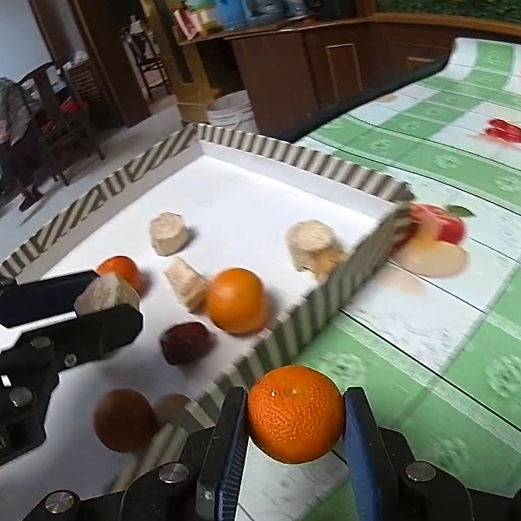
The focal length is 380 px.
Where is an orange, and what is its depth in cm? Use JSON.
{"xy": [295, 413], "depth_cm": 10.7}
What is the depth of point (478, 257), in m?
0.21
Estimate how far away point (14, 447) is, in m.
0.08
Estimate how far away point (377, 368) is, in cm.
18.3
